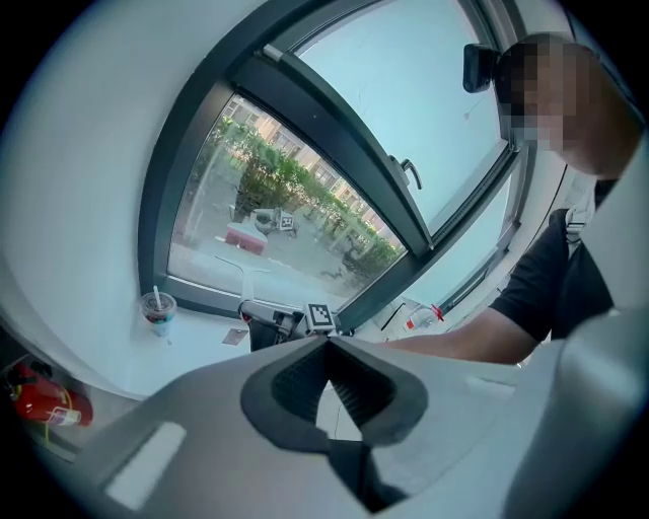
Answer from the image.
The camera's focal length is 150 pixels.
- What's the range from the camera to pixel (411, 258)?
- Roughly 71.5 cm
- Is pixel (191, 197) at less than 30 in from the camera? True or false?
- True
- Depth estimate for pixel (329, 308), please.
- Roughly 36.2 cm
